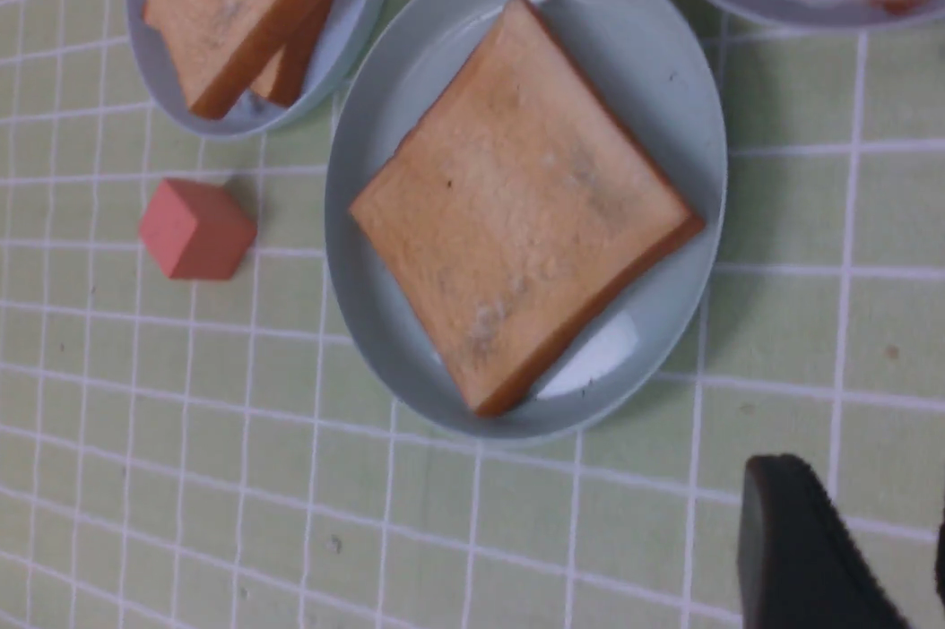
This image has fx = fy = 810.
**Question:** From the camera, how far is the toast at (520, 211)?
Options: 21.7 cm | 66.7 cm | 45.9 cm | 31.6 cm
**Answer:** 31.6 cm

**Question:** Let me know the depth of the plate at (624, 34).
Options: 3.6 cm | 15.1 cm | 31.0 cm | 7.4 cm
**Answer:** 31.0 cm

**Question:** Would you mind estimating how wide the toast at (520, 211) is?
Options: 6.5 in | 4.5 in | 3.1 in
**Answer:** 4.5 in

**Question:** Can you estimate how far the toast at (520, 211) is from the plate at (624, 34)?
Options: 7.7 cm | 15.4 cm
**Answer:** 7.7 cm

